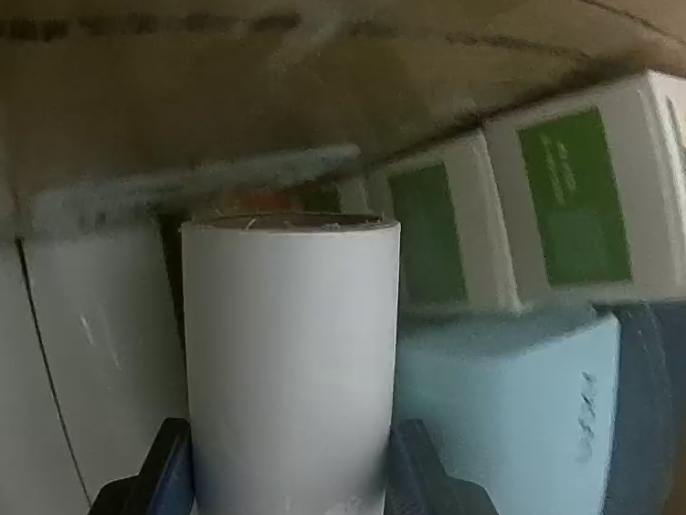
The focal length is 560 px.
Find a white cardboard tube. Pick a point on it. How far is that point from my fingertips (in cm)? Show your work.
Where the fingertips would meet: pixel (304, 435), depth ≈ 13.1 cm
White cardboard tube: pixel (290, 298), depth ≈ 8.9 cm
Forward = object depth − fingertip depth = 8.9 − 13.1 = -4.2 cm
Right of the fingertips ≈ -0.2 cm
Down from the fingertips ≈ -3.3 cm
Total distance = √(forward² + right² + down²) = √((-4.2)² + (-0.2)² + (-3.3)²) = 5.3 cm
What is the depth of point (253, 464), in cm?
9.6
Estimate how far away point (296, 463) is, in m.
0.095
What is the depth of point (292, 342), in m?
0.090
